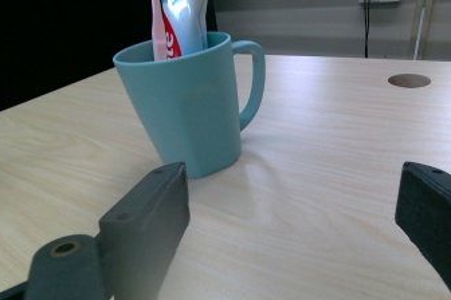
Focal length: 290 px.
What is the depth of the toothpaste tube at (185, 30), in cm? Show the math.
Actual span: about 4.0 cm
Endpoints: (153, 30), (206, 30)
Span in the image = 206 - 153 = 53 px
Distance = focal length * actual span / span in the image = 290 * 4.0 / 53 = 21.9 cm
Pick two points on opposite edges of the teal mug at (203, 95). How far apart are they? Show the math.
Actual span: about 11.3 cm
Endpoints: (143, 122), (264, 68)
Span in the image = sqrt((264 - 143)^2 + (122 - 68)^2) = 133 px
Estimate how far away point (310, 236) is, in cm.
18.2
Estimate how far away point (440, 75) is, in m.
0.36
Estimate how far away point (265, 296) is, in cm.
15.3
